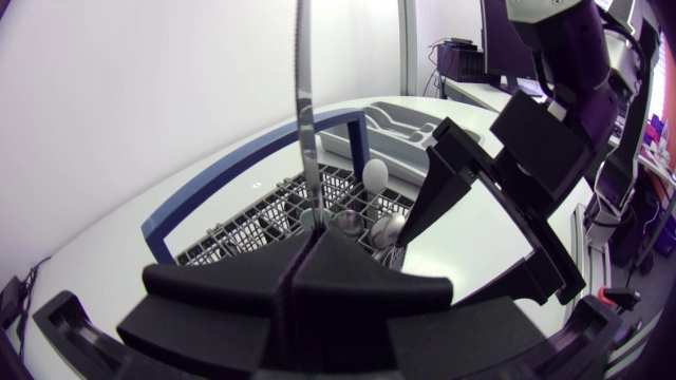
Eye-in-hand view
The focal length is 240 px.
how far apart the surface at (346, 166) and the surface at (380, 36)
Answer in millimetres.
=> approximately 894 mm
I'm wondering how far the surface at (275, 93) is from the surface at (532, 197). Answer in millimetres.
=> approximately 792 mm
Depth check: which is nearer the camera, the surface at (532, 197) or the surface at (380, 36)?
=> the surface at (532, 197)
